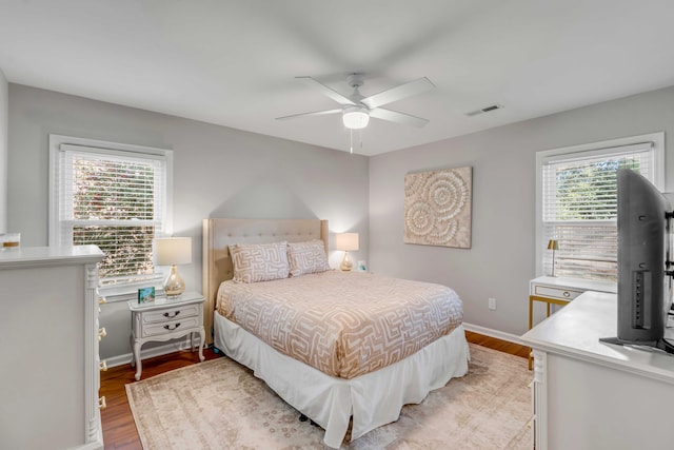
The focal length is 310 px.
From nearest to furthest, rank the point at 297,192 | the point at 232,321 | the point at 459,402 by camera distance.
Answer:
1. the point at 459,402
2. the point at 232,321
3. the point at 297,192

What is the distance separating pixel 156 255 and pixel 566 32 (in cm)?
358

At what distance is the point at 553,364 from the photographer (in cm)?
117

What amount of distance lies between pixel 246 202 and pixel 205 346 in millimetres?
1709

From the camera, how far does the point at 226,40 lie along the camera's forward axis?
1.98 meters

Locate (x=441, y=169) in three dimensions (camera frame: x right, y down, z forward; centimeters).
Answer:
(143, -76, 430)

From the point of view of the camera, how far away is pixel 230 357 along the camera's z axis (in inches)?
125

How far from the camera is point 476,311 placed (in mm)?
3969

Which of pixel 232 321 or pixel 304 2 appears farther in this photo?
pixel 232 321

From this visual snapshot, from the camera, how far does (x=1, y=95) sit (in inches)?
91.8

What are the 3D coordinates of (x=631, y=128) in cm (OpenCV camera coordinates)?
(265, -87, 283)

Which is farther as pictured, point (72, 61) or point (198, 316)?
point (198, 316)

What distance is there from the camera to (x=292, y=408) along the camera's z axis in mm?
2326

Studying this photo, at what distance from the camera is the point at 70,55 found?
2.14 m

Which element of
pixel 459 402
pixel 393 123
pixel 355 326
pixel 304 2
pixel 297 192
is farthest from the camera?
pixel 297 192

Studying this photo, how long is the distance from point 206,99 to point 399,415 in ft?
10.1

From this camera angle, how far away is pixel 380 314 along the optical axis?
2.20 meters

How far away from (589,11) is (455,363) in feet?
8.60

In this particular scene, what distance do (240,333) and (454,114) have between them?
3.07 metres

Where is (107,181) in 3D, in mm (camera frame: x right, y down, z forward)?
(-2209, -416, 3031)

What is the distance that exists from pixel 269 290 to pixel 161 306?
0.96 m

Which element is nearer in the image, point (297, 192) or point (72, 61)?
point (72, 61)

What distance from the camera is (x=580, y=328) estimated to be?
1.37 meters
